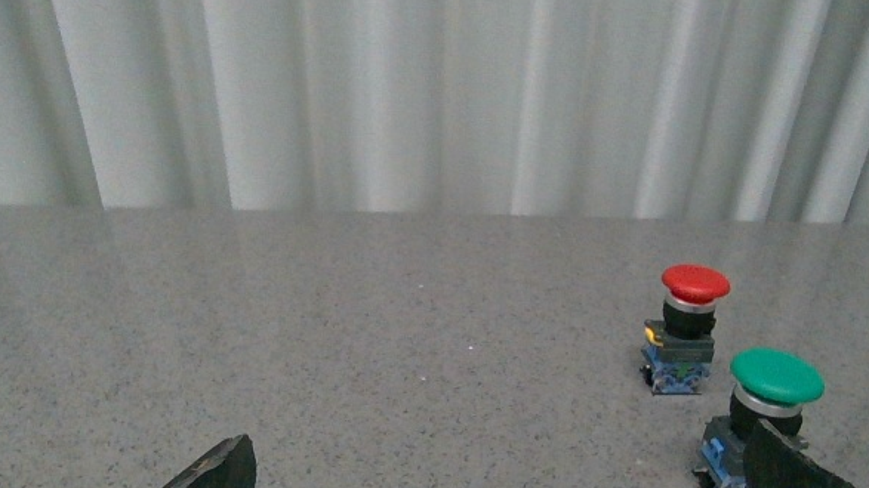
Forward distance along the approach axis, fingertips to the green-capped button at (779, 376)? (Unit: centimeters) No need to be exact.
Around 14 cm.
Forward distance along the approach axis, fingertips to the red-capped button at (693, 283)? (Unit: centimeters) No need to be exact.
Around 23 cm.
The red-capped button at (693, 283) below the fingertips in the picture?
No.
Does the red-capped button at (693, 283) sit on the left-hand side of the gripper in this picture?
No.
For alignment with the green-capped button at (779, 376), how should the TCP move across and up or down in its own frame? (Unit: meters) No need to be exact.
Right 0.15 m, then down 0.08 m.
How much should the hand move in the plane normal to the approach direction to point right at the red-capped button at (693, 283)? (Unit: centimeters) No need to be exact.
Right 14 cm, then down 8 cm.
